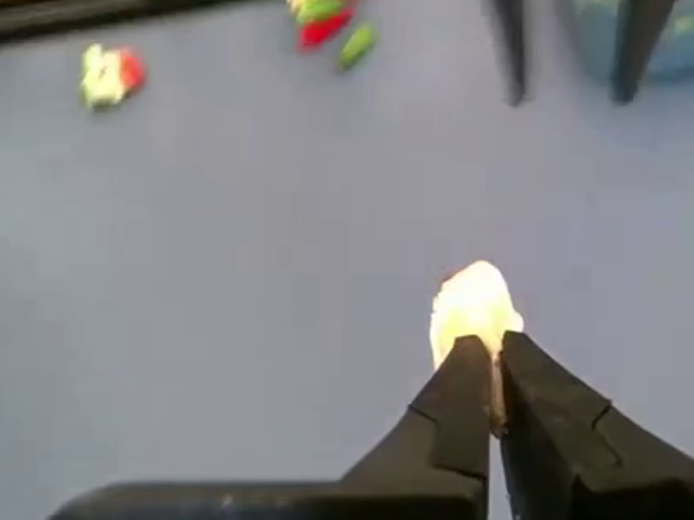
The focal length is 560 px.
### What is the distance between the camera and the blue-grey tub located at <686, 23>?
36.1 centimetres

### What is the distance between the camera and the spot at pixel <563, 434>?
6.3 centimetres

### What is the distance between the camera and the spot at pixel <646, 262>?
34.2 centimetres

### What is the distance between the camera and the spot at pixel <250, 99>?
50.1 centimetres

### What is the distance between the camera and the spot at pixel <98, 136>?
51.2 centimetres

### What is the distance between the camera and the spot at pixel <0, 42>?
60.3 centimetres

